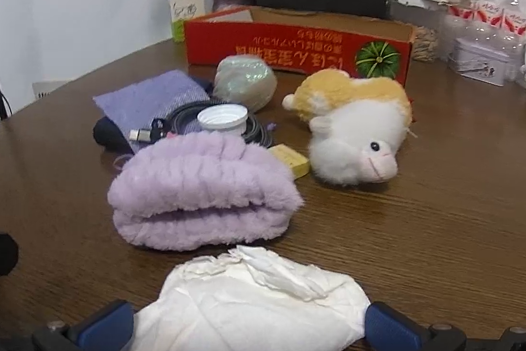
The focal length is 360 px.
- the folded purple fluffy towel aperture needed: 65 millimeters
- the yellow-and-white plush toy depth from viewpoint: 224 millimeters
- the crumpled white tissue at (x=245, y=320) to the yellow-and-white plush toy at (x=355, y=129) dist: 150 millimeters
